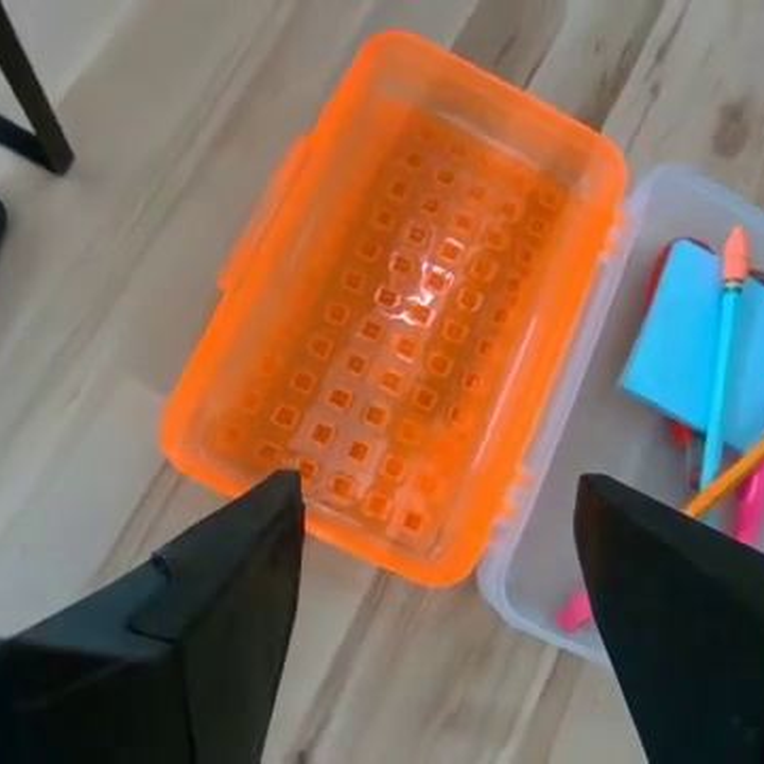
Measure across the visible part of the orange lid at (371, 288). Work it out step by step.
Physical span ~ 14.4 cm
Opposite edges: (248, 231), (556, 374)
Span in the image = sqrt((556 - 248)**2 + (374 - 231)**2) = 340 px
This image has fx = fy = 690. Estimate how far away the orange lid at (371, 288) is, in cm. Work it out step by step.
Distance = focal length * physical span / span in the image = 690 * 14.4 / 340 = 29.2 cm
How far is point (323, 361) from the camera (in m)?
0.305
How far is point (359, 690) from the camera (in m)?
0.286
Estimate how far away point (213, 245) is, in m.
0.307
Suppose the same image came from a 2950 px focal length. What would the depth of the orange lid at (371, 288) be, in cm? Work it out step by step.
Distance = focal length * physical span / span in the image = 2950 * 14.4 / 340 = 124.9 cm
